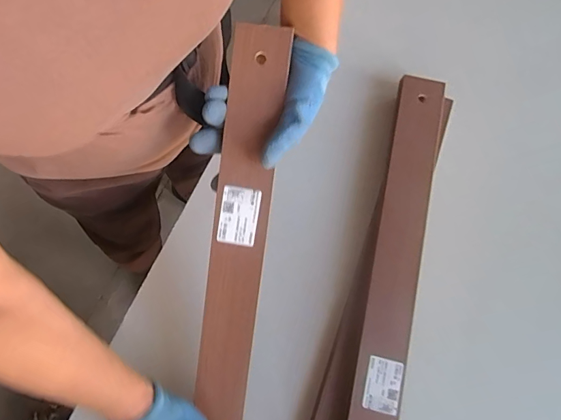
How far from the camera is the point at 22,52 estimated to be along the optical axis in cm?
18.5

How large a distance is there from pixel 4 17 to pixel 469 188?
57.75 inches

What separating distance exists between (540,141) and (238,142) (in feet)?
3.701

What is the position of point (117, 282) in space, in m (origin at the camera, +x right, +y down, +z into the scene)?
(-0.527, 0.233, 1.212)

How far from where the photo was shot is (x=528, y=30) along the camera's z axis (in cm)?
113.1

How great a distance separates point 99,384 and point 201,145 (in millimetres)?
254

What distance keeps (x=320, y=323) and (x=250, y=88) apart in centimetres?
32.2

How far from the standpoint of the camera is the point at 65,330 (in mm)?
337

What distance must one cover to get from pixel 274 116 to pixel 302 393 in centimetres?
35.2

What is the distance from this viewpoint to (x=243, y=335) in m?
0.441

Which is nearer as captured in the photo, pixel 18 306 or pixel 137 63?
pixel 137 63

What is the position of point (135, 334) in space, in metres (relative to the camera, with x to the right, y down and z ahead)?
(-0.191, 0.164, 0.498)

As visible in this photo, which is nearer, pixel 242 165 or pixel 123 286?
pixel 242 165

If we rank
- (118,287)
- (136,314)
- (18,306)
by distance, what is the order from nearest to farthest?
(18,306) → (136,314) → (118,287)

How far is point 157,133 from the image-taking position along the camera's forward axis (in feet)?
1.383

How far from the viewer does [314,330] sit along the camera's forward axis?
54.4cm

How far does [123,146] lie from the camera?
1.326 ft

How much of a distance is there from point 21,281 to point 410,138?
492 millimetres

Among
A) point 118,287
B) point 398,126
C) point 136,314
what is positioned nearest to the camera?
point 136,314

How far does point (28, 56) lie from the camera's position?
0.621 feet

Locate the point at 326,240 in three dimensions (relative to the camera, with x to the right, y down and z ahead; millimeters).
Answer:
(63, 45, 592)

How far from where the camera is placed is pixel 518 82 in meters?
1.210

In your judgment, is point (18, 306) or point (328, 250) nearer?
point (18, 306)
